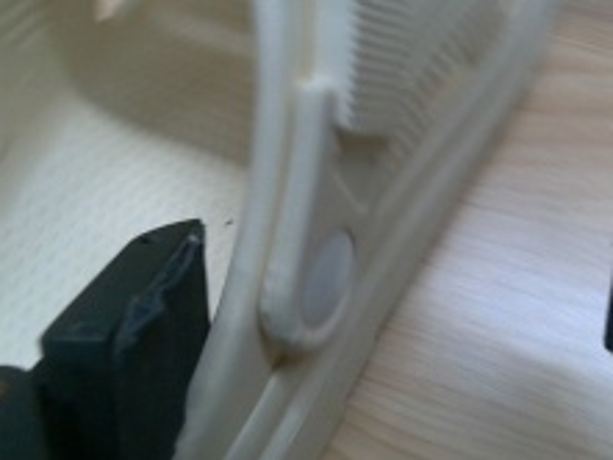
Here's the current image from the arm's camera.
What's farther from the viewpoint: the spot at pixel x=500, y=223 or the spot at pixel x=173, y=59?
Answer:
The spot at pixel x=173, y=59
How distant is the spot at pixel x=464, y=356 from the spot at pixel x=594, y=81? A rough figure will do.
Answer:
0.08 m
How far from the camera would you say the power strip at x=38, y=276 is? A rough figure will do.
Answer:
No power strip in this image
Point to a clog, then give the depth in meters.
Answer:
x=187, y=101, 0.18 m
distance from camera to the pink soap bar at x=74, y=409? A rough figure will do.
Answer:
Not in the image
